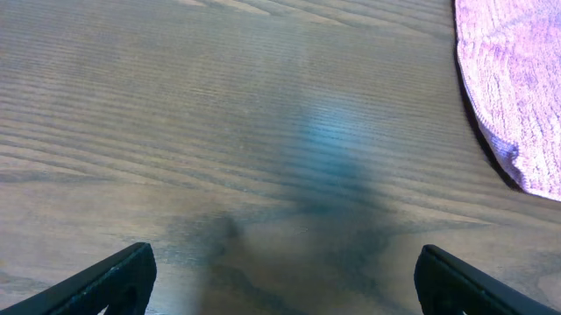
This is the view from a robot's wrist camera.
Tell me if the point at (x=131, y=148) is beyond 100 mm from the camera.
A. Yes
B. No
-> A
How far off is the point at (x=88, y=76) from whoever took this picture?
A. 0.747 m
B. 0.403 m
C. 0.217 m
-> C
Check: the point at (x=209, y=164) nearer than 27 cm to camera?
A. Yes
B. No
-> A
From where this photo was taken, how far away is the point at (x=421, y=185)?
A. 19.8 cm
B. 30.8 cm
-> A
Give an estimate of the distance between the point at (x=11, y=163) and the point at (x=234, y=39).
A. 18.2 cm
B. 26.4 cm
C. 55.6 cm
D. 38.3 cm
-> A
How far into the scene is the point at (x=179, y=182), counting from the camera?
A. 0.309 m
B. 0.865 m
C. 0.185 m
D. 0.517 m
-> C
